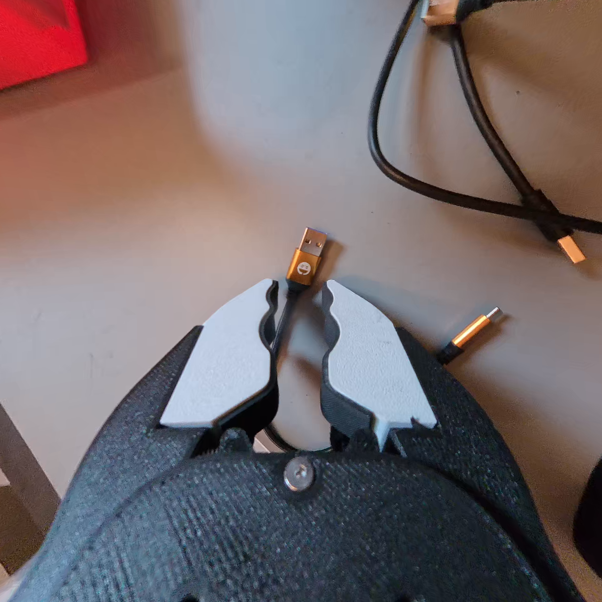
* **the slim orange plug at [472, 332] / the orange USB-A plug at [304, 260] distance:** 0.096 meters
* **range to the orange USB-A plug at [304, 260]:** 0.139 meters
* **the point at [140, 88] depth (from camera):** 0.136 meters
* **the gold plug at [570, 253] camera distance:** 0.110 meters
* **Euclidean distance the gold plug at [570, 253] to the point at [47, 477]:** 0.407 meters
